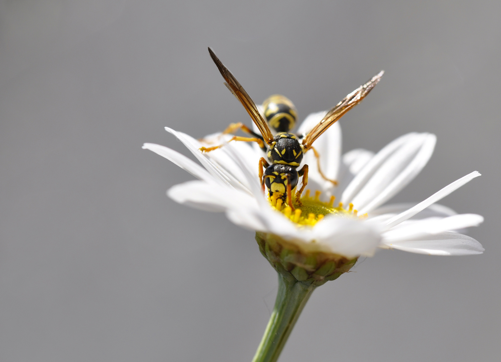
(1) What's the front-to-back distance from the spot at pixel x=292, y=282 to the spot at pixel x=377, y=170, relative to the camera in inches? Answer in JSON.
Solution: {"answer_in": 0.8}
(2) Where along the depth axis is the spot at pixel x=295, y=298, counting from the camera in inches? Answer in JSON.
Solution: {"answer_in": 2.3}
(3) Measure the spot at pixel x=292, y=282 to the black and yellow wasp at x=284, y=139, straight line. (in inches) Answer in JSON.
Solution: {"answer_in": 0.8}
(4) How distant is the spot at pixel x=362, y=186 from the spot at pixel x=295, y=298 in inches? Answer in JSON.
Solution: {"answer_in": 1.0}
